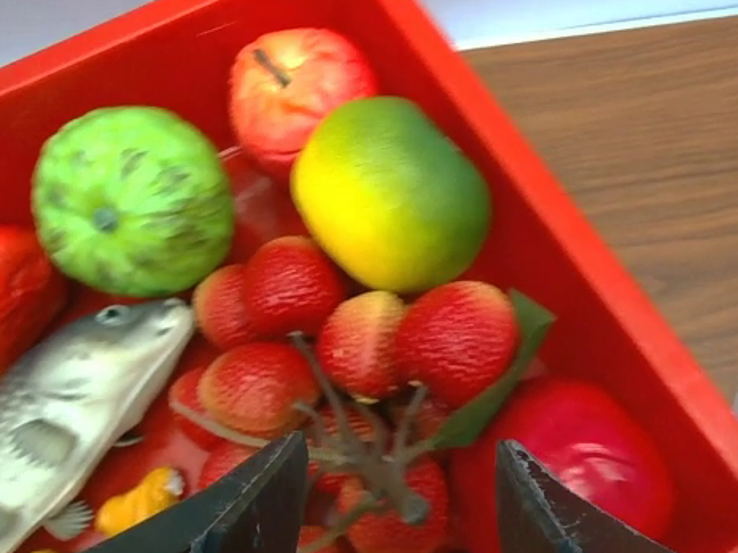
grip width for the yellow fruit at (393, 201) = 0.073 metres
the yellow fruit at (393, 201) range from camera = 0.206 metres
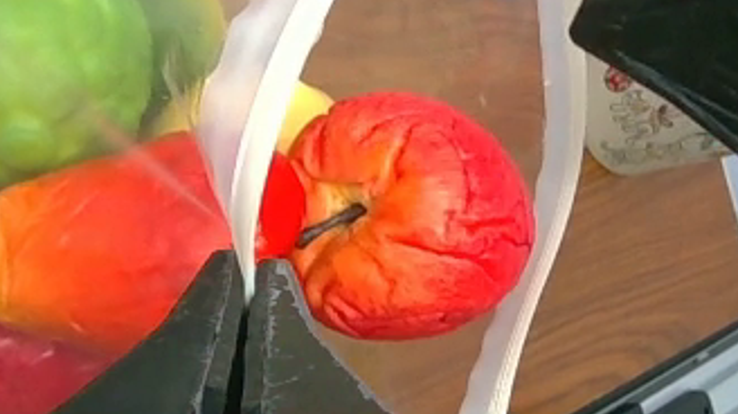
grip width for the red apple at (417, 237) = 0.053 metres
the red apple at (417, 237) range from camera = 0.199 metres
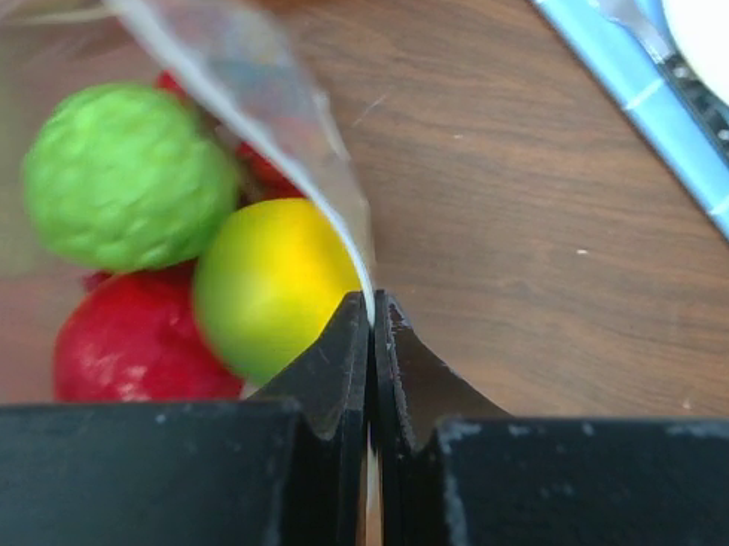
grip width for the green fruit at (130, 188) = 0.070 metres
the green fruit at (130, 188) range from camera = 0.198 metres
